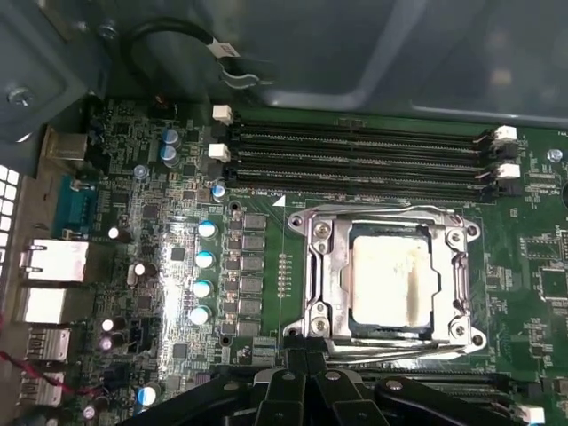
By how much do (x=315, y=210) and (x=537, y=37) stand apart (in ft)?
0.382

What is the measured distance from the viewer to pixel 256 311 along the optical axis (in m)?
0.168

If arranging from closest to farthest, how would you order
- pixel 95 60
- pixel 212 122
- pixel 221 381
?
1. pixel 221 381
2. pixel 95 60
3. pixel 212 122

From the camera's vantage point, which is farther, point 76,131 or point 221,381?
point 76,131

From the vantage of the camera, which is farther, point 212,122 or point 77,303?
point 212,122

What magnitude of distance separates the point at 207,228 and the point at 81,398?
0.094 m

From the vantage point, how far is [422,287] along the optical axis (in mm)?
174

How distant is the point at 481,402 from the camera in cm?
16.9

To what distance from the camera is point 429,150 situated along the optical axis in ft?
0.636

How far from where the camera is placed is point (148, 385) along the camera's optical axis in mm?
160

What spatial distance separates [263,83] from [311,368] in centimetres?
13.6

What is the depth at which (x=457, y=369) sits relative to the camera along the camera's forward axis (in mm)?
175

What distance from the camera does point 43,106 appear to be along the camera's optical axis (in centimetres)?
12.9

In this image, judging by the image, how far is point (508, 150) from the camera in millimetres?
180

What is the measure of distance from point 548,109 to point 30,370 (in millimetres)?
268

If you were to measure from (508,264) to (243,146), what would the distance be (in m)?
0.155

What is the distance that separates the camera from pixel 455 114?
0.637 feet

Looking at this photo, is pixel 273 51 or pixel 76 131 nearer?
pixel 273 51

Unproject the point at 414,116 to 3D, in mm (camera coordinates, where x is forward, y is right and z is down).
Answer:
(199, 74, -57)

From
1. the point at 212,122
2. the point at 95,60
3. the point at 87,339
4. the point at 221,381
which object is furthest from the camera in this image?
the point at 212,122

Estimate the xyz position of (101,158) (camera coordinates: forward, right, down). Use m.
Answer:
(0.176, -0.092, -0.030)

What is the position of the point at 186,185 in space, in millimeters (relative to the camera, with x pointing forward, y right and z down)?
(184, -51, -17)

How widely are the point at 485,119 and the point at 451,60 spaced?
0.062m
